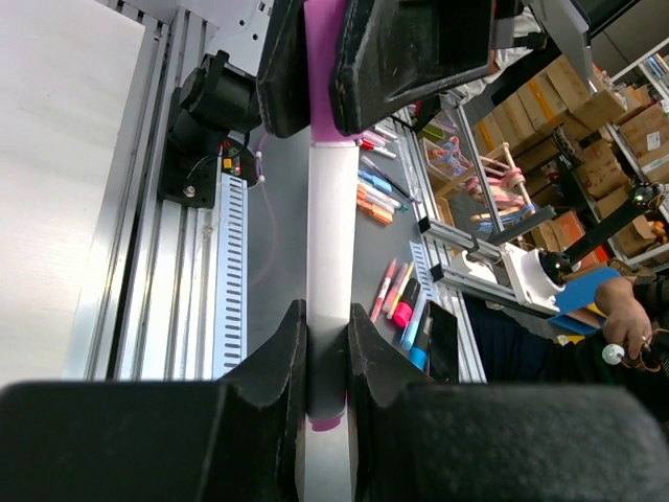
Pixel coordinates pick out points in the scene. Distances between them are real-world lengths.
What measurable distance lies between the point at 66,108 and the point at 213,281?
0.869 ft

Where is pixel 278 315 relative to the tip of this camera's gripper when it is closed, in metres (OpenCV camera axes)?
(-0.071, 0.057, 0.366)

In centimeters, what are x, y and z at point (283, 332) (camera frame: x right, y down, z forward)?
(-1.4, 2.0, 10.8)

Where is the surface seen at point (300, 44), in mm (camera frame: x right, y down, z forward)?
(-8, -49, 95)

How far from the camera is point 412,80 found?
0.111 metres

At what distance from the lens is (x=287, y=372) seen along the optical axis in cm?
8.5

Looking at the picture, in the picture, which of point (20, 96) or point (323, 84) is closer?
point (323, 84)

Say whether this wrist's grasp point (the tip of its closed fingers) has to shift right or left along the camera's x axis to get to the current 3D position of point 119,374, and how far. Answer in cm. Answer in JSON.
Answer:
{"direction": "left", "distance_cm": 20.0}

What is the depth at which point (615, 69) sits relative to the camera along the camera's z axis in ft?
14.122

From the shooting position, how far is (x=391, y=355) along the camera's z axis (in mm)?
92

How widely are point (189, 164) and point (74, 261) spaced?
18.8 cm

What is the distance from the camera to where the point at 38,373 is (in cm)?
33.8

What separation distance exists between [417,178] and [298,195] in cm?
37.9

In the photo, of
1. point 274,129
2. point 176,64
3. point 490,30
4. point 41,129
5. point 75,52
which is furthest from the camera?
point 176,64

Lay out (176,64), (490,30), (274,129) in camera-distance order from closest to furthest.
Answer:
(274,129)
(490,30)
(176,64)

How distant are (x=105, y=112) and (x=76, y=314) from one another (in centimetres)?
26.7

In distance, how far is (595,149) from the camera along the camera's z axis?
359.3cm

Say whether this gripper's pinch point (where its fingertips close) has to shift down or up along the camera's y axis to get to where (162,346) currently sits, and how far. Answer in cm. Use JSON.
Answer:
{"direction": "down", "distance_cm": 7.4}

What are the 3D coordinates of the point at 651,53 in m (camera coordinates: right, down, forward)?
(2.809, -1.789, 3.591)

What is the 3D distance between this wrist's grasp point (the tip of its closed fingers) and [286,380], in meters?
0.073

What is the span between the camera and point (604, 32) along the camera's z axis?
4.363 metres

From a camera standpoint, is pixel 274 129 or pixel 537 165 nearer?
pixel 274 129

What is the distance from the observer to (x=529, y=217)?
5.978ft

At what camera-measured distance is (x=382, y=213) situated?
0.741 meters

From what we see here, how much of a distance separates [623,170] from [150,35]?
398.5 cm

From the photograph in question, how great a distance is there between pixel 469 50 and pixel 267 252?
45.0cm

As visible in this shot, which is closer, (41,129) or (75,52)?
(41,129)
